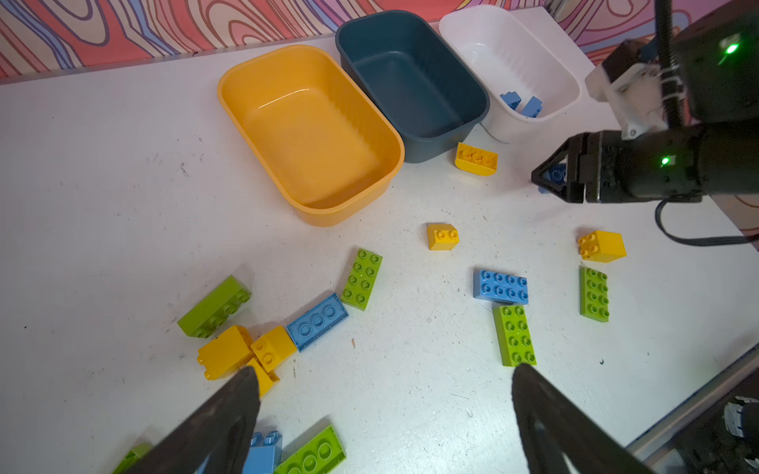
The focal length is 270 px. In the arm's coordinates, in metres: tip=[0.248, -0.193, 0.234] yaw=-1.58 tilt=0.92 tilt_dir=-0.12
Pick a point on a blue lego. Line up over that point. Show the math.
Blue lego: at (328, 313)
Going straight down, the gripper lands at: (351, 374)
Error right in the picture: about -0.030 m
Error up in the picture: about 0.060 m
Picture right, in the arm's axes = (cos(yaw), sin(yaw)) = (cos(-1.58), sin(-1.58)) = (-0.009, -1.000)
Picture up, in the arm's axes = (-sin(yaw), cos(yaw)) = (1.000, -0.009)
Move = error right * picture right + error up * picture up = -0.030 * (-0.009, -1.000) + 0.060 * (1.000, -0.009) = (0.060, 0.029) m
New position = tip + move = (0.248, -0.193) + (0.060, 0.029) = (0.308, -0.164) m
Length of the move = sqrt(0.060^2 + 0.029^2) = 0.067 m
Lined up before moving (within 0.02 m)? 0.067 >= 0.02, so no
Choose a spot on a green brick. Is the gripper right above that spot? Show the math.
Green brick: at (512, 330)
Going straight down, the gripper lands at: (351, 374)
Error right in the picture: about 0.188 m
Error up in the picture: about 0.043 m
Picture right, in the arm's axes = (cos(yaw), sin(yaw)) = (cos(-1.58), sin(-1.58)) = (-0.009, -1.000)
Picture up, in the arm's axes = (-sin(yaw), cos(yaw)) = (1.000, -0.009)
Move = error right * picture right + error up * picture up = 0.188 * (-0.009, -1.000) + 0.043 * (1.000, -0.009) = (0.041, -0.188) m
New position = tip + move = (0.248, -0.193) + (0.041, -0.188) = (0.289, -0.381) m
Length of the move = sqrt(0.041^2 + (-0.188)^2) = 0.192 m
Lined up (within 0.02 m)? 0.192 >= 0.02, so no
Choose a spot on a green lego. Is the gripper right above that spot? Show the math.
Green lego: at (206, 316)
Going straight down, the gripper lands at: (351, 374)
Error right in the picture: about -0.150 m
Error up in the picture: about 0.052 m
Picture right, in the arm's axes = (cos(yaw), sin(yaw)) = (cos(-1.58), sin(-1.58)) = (-0.009, -1.000)
Picture up, in the arm's axes = (-sin(yaw), cos(yaw)) = (1.000, -0.009)
Move = error right * picture right + error up * picture up = -0.150 * (-0.009, -1.000) + 0.052 * (1.000, -0.009) = (0.053, 0.150) m
New position = tip + move = (0.248, -0.193) + (0.053, 0.150) = (0.301, -0.043) m
Length of the move = sqrt(0.053^2 + 0.150^2) = 0.159 m
Lined up (within 0.02 m)? 0.159 >= 0.02, so no
